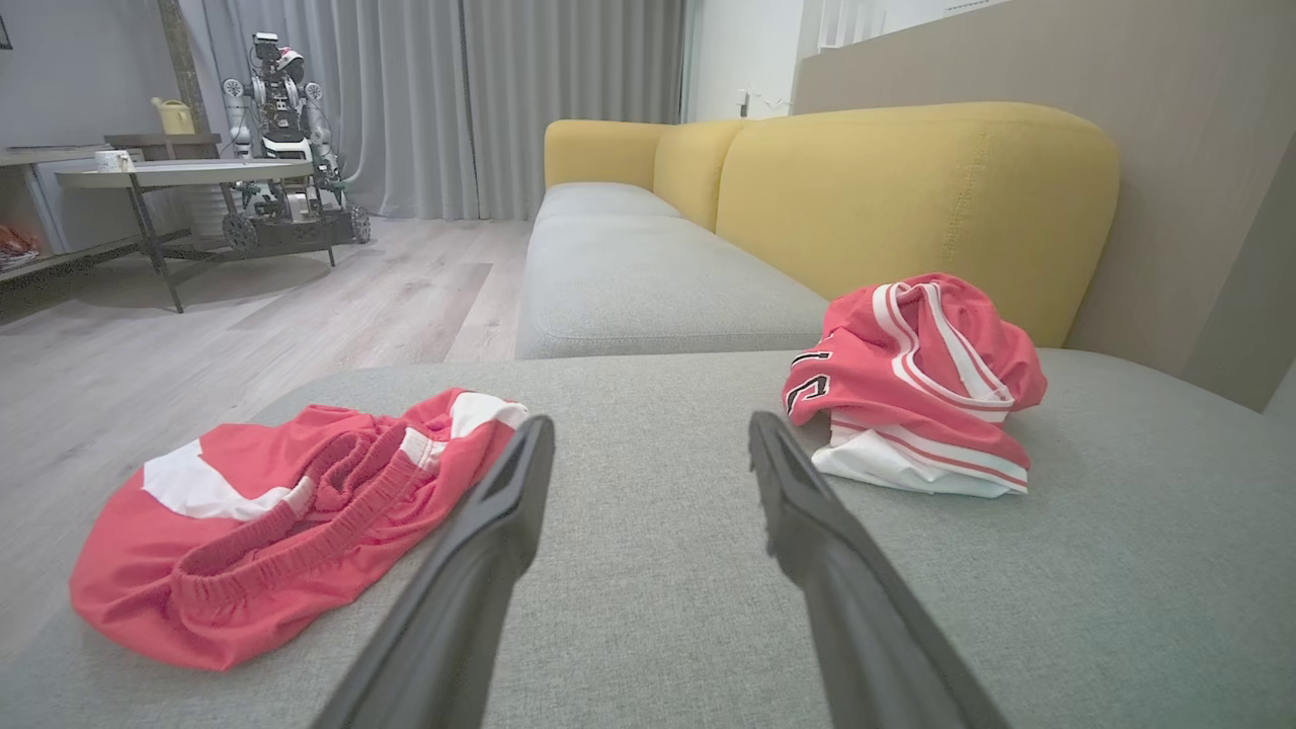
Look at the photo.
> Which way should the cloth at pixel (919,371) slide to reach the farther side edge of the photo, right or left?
Left.
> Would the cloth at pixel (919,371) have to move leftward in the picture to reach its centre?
Yes.
